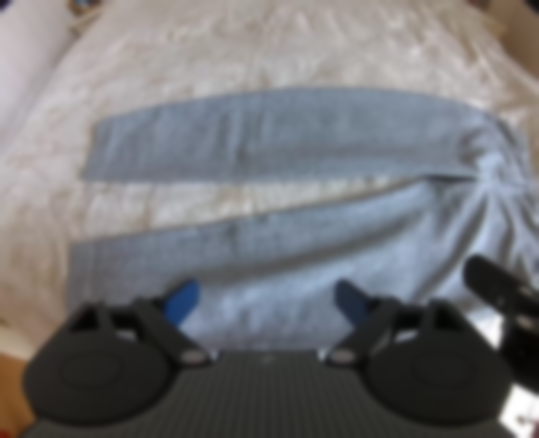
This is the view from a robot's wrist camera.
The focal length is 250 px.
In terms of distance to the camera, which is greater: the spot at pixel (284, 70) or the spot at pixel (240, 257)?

spot at pixel (284, 70)

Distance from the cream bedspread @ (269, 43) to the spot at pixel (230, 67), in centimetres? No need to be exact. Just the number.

11

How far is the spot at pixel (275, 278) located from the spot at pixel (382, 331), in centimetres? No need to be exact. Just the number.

22

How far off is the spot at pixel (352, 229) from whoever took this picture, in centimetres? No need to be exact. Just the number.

30

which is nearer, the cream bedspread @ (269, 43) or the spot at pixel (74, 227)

spot at pixel (74, 227)

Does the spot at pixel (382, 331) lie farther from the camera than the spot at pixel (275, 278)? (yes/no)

No

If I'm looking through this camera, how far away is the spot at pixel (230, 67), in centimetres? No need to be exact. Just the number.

40

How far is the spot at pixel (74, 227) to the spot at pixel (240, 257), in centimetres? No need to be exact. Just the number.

28

